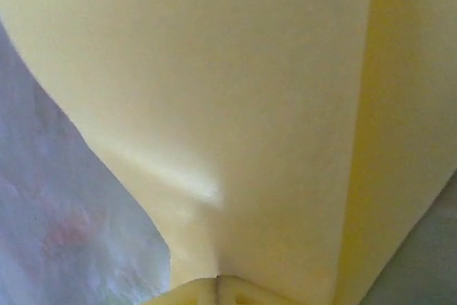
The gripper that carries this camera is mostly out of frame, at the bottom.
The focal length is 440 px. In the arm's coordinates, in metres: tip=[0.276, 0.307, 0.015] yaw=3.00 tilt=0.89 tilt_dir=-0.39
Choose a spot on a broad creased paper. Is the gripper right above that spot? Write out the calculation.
Broad creased paper: at (217, 46)
Where the gripper would land: (229, 291)
Offset right in the image ≈ 0.001 m
Offset up in the image ≈ 0.053 m
Image right, in the arm's axes = (cos(yaw), sin(yaw)) = (cos(3.00), sin(3.00)) = (-0.990, 0.141)
Image up, in the arm's axes = (-sin(yaw), cos(yaw)) = (-0.141, -0.990)
Move = offset right × image right + offset up × image up = 0.001 × (-0.990, 0.141) + 0.053 × (-0.141, -0.990) = (-0.008, -0.052) m
New position = tip + move = (0.276, 0.307) + (-0.008, -0.052) = (0.268, 0.255) m
Length of the move = √((-0.008)² + (-0.052)²) = 0.053 m
Lined up (within 0.02 m)? 0.053 ≥ 0.02, so no
